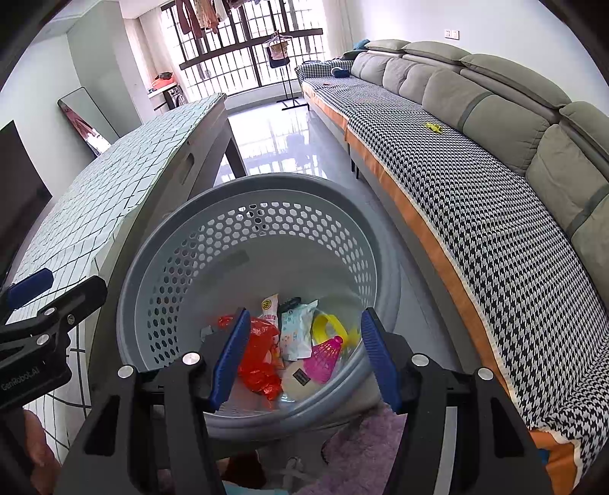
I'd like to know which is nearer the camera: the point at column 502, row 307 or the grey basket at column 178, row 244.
the grey basket at column 178, row 244
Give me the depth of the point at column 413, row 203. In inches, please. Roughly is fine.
~26 in
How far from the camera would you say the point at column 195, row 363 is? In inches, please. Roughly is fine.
~3 in
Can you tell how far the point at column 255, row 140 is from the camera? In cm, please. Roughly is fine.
~213 cm
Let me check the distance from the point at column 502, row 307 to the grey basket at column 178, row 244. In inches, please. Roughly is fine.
~24 in
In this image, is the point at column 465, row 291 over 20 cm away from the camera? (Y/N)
Y
